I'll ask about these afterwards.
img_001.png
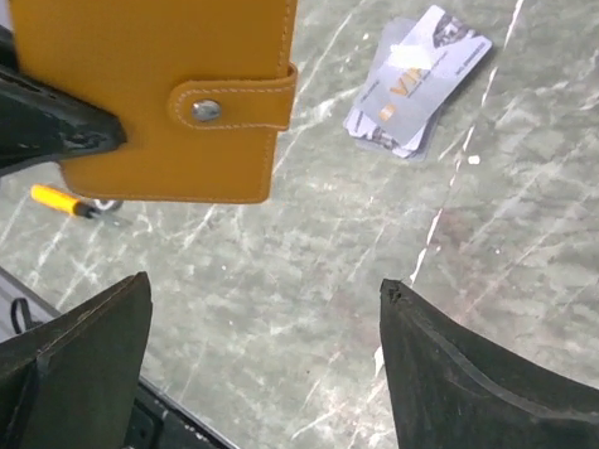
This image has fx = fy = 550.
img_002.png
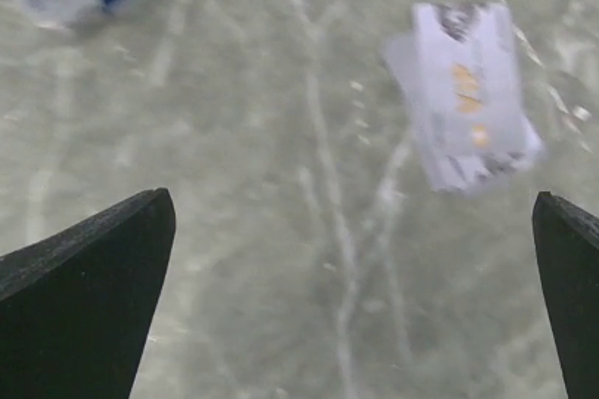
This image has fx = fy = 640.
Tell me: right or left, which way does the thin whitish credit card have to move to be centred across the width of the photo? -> left
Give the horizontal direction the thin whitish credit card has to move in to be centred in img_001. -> left
